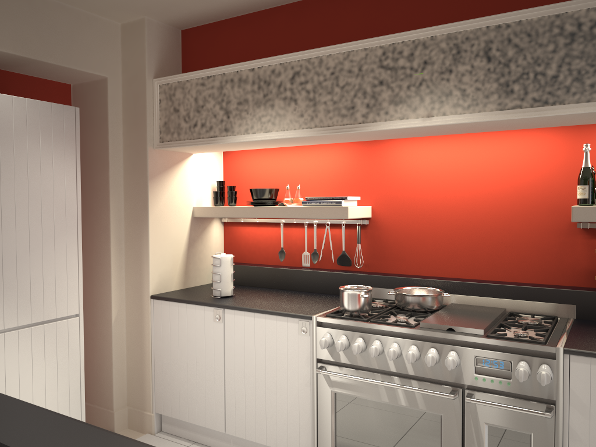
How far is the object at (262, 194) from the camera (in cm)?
398.7
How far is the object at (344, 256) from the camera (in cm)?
378.5
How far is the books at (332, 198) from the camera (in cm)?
363.7
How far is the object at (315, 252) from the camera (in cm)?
389.3
